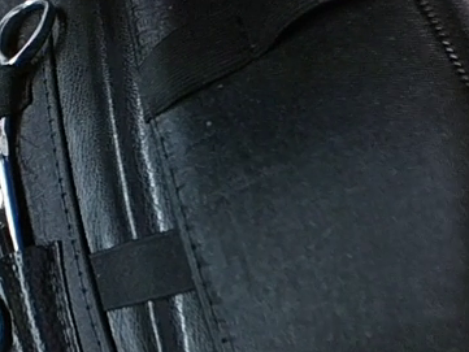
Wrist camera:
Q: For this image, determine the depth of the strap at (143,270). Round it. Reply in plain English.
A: 0.12 m from the camera.
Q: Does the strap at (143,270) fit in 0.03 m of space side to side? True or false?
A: true
